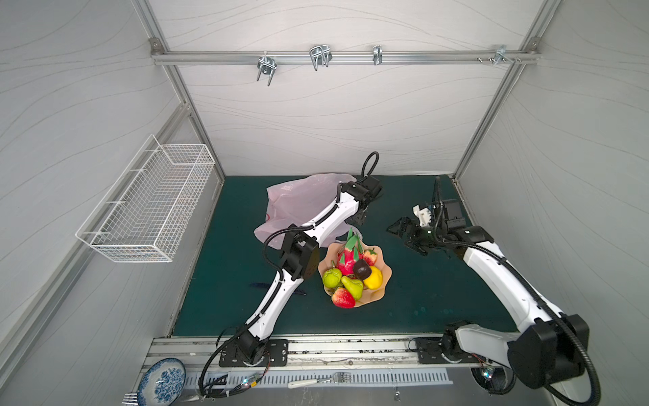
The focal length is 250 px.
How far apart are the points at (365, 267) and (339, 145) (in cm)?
58.7
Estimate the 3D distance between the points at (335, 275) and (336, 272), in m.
0.012
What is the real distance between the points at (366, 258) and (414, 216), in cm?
23.3
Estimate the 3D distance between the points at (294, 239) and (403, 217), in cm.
33.3
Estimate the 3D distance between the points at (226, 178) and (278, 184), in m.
0.348
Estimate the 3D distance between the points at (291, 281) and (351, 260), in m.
0.278
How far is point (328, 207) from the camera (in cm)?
67.2
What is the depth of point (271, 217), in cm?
107.4
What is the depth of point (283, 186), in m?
1.084
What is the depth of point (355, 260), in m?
0.845
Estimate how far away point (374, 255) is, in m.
0.894
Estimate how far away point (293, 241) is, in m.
0.613
